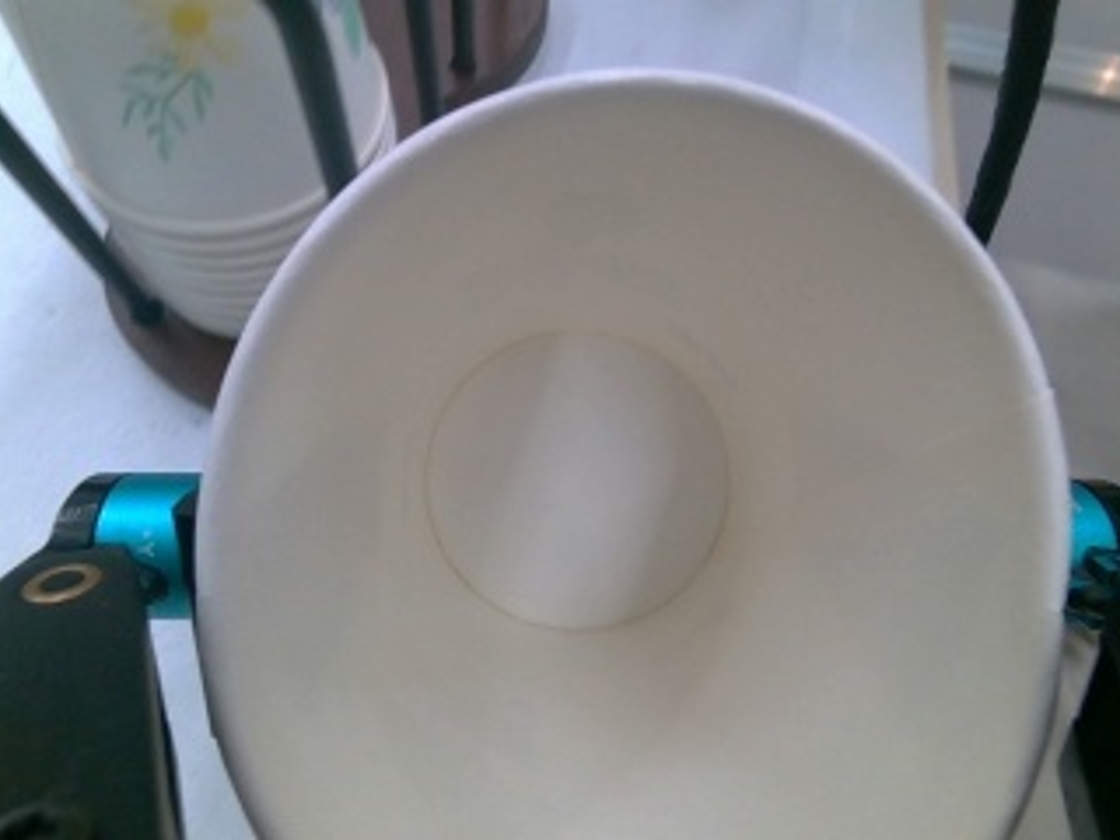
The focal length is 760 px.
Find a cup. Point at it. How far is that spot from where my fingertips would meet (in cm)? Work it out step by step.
Where the fingertips would meet: pixel (579, 470), depth ≈ 11.4 cm
Cup: pixel (614, 491), depth ≈ 12.3 cm
Forward = object depth − fingertip depth = 12.3 − 11.4 = 0.9 cm
Right of the fingertips ≈ 0.6 cm
Down from the fingertips ≈ 0.4 cm
Distance = √(forward² + right² + down²) = √(0.9² + 0.6² + 0.4²) = 1.2 cm
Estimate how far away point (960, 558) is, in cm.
7.9
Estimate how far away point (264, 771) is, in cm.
6.9
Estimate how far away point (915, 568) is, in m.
0.08
